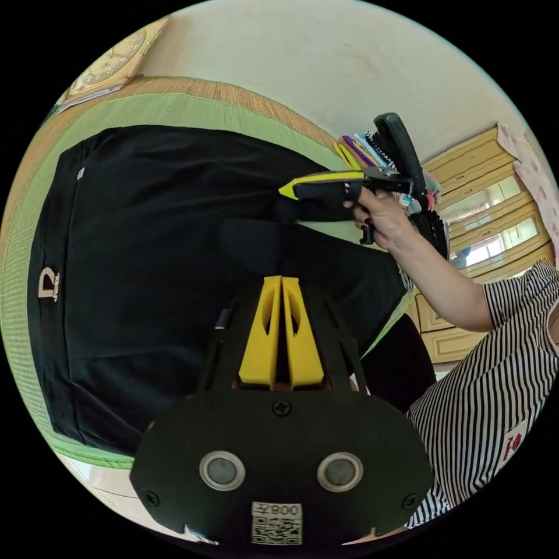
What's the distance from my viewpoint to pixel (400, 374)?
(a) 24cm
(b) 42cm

b

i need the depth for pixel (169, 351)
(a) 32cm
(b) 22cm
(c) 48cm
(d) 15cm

d

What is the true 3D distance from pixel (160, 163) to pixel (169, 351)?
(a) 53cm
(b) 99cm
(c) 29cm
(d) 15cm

c

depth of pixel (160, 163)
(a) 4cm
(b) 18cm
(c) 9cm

b

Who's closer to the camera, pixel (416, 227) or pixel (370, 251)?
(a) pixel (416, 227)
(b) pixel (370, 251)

b

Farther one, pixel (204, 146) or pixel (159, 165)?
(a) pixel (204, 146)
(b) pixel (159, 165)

a

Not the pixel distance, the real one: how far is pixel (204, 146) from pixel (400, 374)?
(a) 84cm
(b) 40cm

a

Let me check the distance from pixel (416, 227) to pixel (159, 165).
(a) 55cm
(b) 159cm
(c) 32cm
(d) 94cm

b

